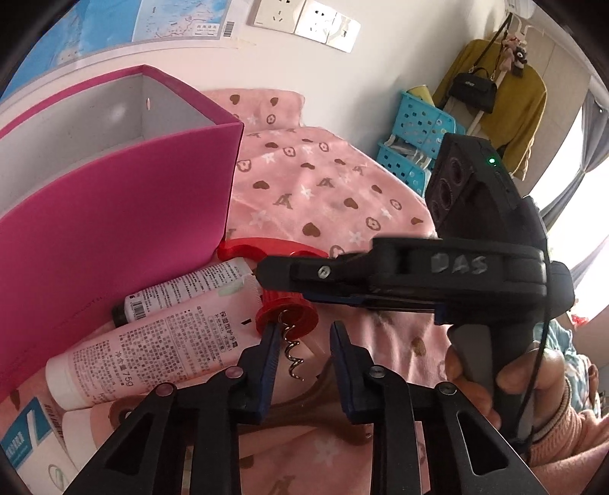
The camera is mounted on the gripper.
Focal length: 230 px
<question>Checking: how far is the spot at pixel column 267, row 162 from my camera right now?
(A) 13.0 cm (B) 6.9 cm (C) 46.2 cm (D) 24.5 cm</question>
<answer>D</answer>
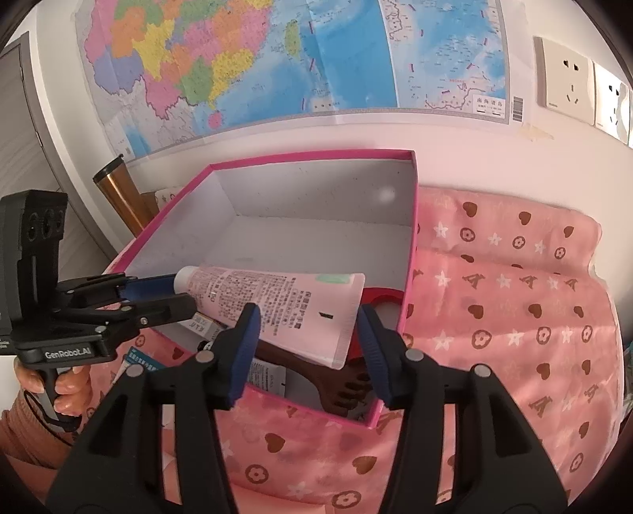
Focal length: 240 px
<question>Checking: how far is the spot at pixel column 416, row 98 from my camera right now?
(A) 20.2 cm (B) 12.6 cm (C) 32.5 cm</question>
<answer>A</answer>
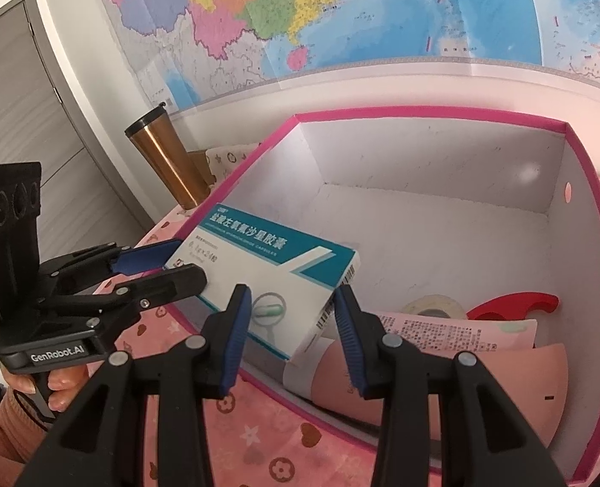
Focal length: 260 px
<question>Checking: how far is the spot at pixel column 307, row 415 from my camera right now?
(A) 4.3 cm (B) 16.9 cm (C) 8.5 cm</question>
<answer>C</answer>
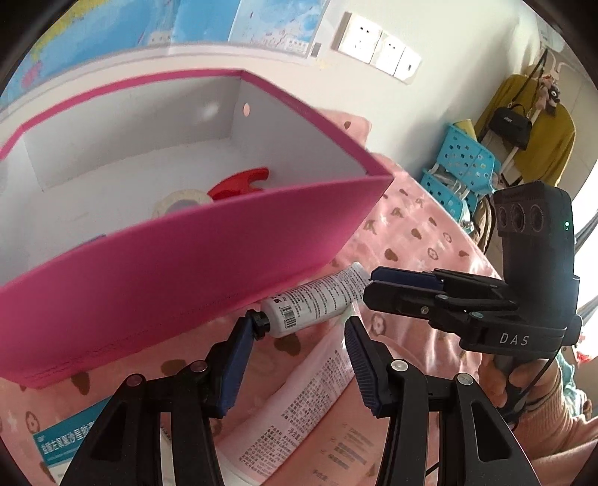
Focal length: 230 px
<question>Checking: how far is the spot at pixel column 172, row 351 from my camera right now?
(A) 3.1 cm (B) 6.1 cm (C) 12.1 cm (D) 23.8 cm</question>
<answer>C</answer>
